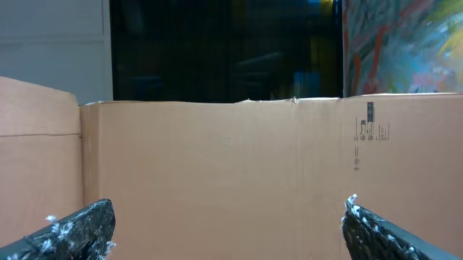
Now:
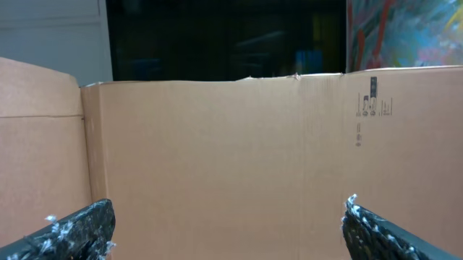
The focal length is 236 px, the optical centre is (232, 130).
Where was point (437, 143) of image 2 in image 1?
[435, 169]
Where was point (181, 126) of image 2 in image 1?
[179, 147]
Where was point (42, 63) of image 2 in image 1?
[44, 78]
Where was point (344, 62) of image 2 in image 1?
[341, 84]
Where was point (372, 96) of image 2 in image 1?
[369, 121]
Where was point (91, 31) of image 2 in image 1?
[94, 48]
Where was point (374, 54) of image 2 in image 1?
[370, 77]
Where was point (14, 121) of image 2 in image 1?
[10, 140]
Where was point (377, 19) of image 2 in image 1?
[373, 44]
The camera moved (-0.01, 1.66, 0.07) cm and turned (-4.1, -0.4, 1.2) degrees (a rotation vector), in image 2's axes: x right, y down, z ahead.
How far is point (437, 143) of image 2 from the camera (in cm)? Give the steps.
Match in image 1: (435, 169)
Lens distortion: small
Without the rotation = (435, 169) rotated by (4.1, 0.4, -1.2) degrees = (437, 148)
Shift in y = 148 - 143 = 5 px, too small to triangulate
Depth by eye ≈ 76.4 cm
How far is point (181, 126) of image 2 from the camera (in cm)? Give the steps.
Match in image 1: (179, 147)
Lens distortion: small
Without the rotation = (179, 147) rotated by (4.1, 0.4, -1.2) degrees = (181, 131)
Shift in y = 131 - 126 = 5 px, too small to triangulate
Depth by eye ≈ 80.3 cm
